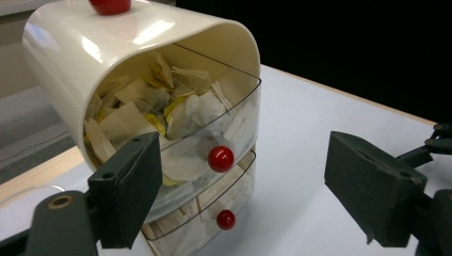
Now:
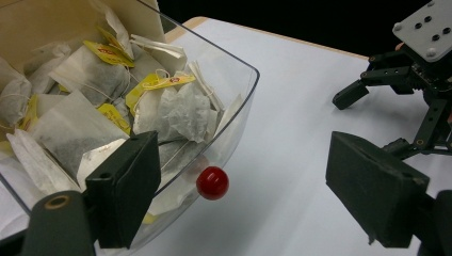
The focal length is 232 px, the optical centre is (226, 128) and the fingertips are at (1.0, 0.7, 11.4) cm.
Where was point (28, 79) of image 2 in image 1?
[101, 99]
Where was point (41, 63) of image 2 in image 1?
[110, 89]
